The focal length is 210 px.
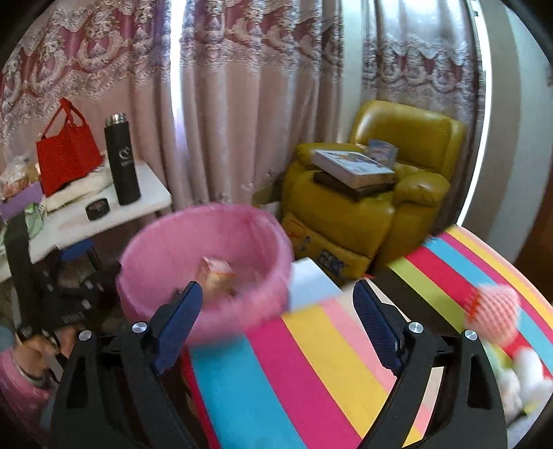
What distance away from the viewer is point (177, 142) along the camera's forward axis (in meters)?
0.890

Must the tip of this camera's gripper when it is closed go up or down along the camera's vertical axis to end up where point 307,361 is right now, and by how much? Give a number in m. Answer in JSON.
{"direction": "down", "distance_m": 0.101}

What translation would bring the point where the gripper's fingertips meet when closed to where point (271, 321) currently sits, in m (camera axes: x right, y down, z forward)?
(-0.009, 0.070, 0.104)

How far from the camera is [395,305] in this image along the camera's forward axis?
0.246m

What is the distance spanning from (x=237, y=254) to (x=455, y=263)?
0.430 meters

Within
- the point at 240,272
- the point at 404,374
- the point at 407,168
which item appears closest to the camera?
the point at 404,374

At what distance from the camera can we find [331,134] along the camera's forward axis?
5.154 ft

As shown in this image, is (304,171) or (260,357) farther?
(304,171)

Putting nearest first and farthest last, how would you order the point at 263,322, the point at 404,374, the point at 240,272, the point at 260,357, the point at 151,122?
the point at 404,374
the point at 260,357
the point at 263,322
the point at 240,272
the point at 151,122

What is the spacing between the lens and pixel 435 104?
1.172m

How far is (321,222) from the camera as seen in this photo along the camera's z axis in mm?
1129

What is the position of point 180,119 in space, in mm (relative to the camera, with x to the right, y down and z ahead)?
(-471, -531, 858)

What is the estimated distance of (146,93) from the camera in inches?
28.10

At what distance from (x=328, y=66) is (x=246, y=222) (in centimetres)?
161.8

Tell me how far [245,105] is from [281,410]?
130.3 cm

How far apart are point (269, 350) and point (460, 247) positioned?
43.5 centimetres

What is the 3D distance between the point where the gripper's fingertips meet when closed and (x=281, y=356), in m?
0.116

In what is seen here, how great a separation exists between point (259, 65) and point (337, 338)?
136.3 cm

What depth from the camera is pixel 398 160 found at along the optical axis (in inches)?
53.17

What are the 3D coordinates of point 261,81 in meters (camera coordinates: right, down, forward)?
(-0.107, -0.922, 1.101)

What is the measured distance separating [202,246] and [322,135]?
5.045 ft

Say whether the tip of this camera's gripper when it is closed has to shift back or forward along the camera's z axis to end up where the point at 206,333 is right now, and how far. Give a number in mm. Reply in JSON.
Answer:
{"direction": "forward", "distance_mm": 59}

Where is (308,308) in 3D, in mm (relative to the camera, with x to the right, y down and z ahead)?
(37, 98, 249)

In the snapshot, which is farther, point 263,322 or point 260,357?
point 263,322

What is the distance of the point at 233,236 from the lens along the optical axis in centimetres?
40.2

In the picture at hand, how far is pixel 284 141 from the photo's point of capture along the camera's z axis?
1426 mm
